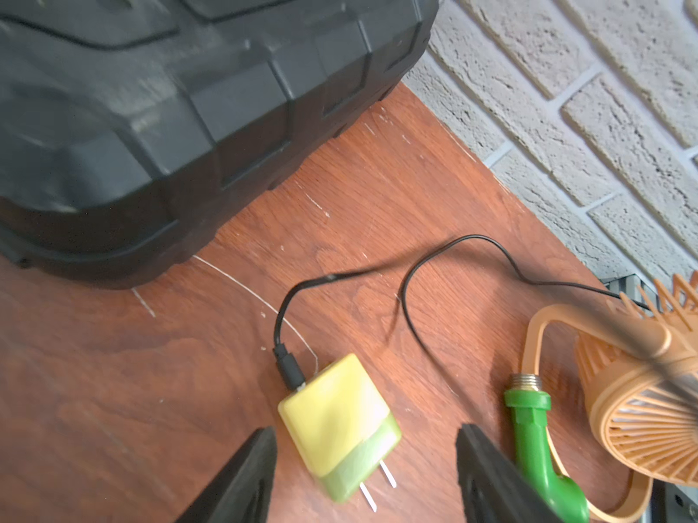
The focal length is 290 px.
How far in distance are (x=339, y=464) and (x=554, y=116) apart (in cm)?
35.2

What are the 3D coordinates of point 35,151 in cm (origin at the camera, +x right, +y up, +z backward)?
(-7.6, 2.5, -7.8)

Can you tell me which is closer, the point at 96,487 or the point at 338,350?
the point at 96,487

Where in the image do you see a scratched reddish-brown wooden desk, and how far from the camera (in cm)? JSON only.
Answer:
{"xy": [92, 385], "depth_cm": 12.0}

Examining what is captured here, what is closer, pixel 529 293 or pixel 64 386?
pixel 64 386

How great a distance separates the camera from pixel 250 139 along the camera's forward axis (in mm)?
113

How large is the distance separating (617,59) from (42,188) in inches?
15.07

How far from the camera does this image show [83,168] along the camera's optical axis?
8.1 cm

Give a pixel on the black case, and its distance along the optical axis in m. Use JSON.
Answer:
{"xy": [137, 113], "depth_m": 0.088}

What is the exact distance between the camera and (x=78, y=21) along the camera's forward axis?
8.8 centimetres

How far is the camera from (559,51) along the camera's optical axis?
0.258 metres

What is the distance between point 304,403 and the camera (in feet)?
0.421

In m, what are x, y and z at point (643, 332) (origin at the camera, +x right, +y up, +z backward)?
(0.168, -0.038, -0.154)

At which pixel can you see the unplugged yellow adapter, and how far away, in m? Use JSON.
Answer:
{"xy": [337, 408], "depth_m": 0.130}

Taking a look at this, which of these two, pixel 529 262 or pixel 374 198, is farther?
pixel 529 262

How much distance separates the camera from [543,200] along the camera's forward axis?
348mm

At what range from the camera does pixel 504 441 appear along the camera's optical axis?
0.612ft

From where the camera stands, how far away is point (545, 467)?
0.546ft

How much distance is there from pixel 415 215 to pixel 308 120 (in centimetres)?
11.8

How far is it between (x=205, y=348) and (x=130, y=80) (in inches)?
3.91
